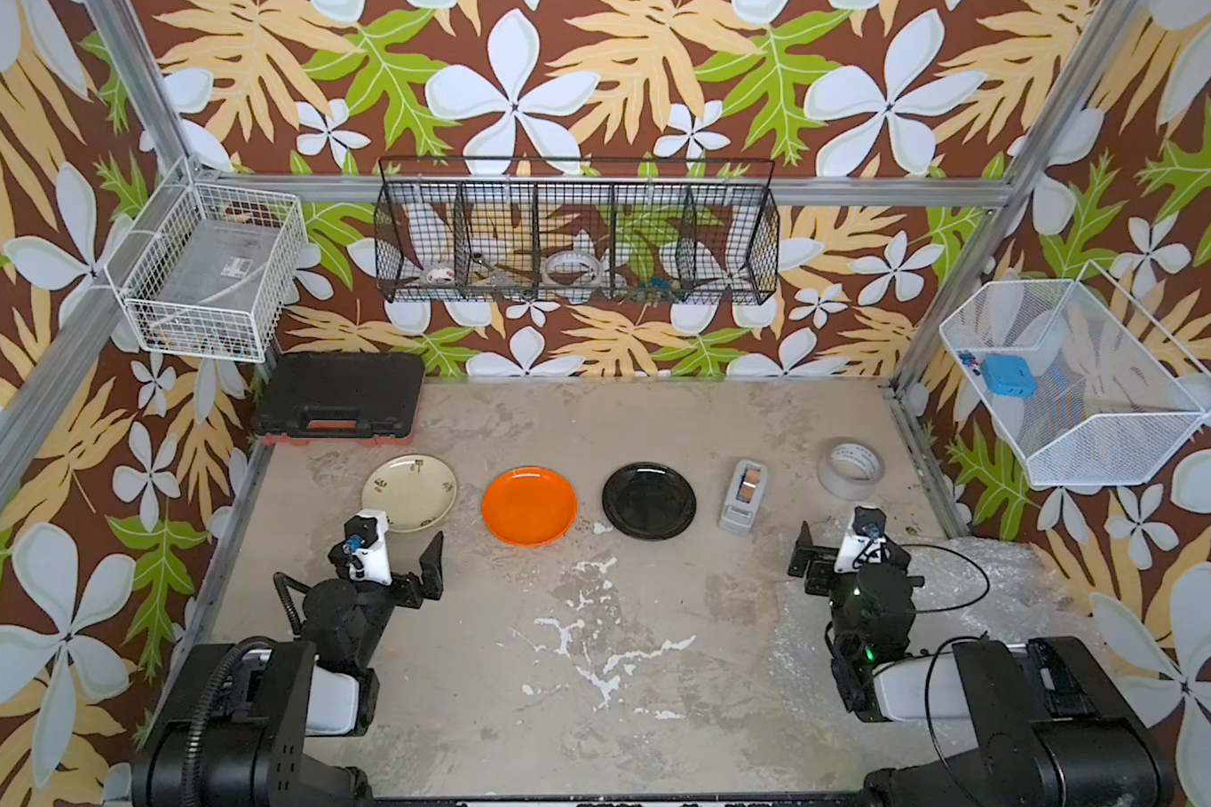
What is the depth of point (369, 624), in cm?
76.1
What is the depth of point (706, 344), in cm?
120.7
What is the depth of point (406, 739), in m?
0.83
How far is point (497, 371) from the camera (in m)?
1.26
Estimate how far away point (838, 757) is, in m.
0.82
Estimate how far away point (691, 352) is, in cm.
122.4
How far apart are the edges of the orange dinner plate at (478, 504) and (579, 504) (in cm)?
16.4
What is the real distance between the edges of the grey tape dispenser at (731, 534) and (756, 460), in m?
0.13
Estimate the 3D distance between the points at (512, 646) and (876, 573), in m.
0.48
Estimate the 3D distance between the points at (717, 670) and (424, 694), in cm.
39.9
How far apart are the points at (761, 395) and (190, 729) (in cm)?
103.9
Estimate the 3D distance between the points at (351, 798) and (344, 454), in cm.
59.1
